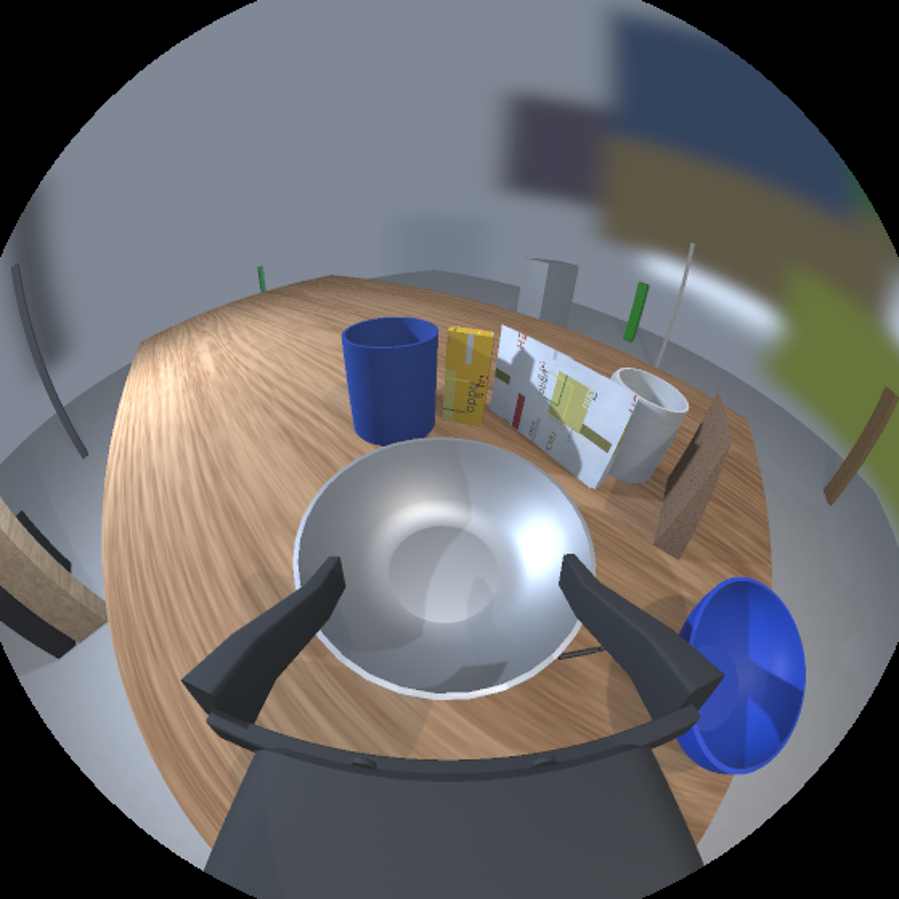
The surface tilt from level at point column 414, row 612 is 2°.
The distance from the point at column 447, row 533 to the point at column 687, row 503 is 17.9 cm.
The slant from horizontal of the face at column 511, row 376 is 90°.
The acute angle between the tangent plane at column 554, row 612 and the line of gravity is 36°.
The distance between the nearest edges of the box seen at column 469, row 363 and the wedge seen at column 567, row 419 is 2.0 cm.
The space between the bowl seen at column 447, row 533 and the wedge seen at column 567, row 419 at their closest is 6.8 cm.
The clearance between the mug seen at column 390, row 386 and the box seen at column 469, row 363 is 0.8 cm.
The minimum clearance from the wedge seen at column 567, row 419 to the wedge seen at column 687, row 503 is 6.4 cm.
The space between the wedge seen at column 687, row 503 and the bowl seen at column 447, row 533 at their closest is 8.9 cm.
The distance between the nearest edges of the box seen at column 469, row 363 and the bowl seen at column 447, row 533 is 8.1 cm.
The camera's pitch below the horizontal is 41°.
